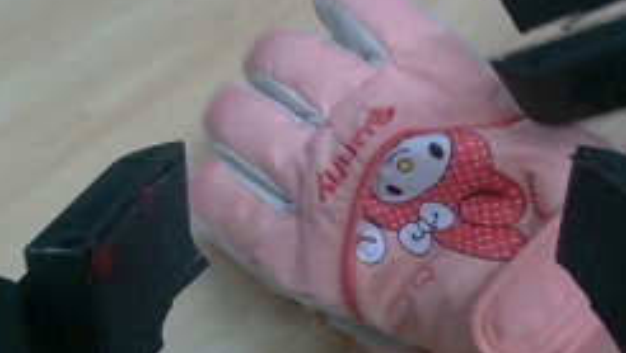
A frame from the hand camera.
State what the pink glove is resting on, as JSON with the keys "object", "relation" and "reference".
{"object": "pink glove", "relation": "on", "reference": "light wood-look surface"}
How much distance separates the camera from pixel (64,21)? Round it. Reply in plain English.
The depth of pixel (64,21) is 32 cm.
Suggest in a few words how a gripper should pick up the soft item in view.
Pinch the fabric gently but firmly.
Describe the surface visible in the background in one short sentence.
It is a pale beige surface with a wood-grain look.
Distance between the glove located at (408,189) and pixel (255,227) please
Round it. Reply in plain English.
The estimated distance from pixel (255,227) to the glove located at (408,189) is 5 cm.
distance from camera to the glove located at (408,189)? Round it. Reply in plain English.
In this image, the depth of the glove located at (408,189) is roughly 16 cm.
